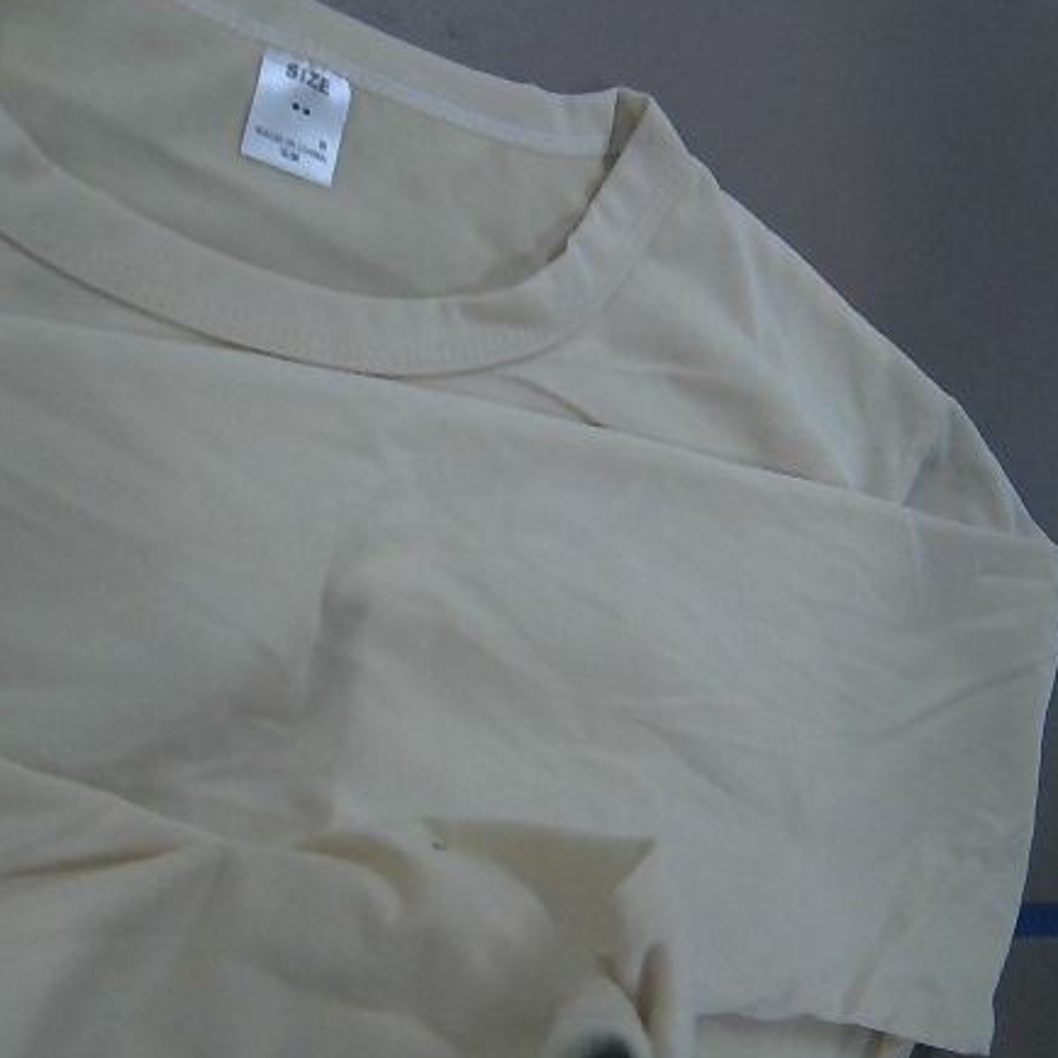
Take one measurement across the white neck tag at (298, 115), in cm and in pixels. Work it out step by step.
True size ≈ 2.0 cm
Edges: (251, 104), (343, 127)
Apparent size = √((343 - 251)² + (127 - 104)²) = 95 px
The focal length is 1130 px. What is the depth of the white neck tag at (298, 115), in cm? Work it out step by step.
Depth = focal length × true size / apparent size = 1130 × 2.0 / 95 = 23.8 cm
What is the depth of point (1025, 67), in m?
0.398
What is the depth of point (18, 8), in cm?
21.8
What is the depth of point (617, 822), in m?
0.261
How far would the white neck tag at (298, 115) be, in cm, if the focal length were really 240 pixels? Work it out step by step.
Depth = focal length × true size / apparent size = 240 × 2.0 / 95 = 5.1 cm
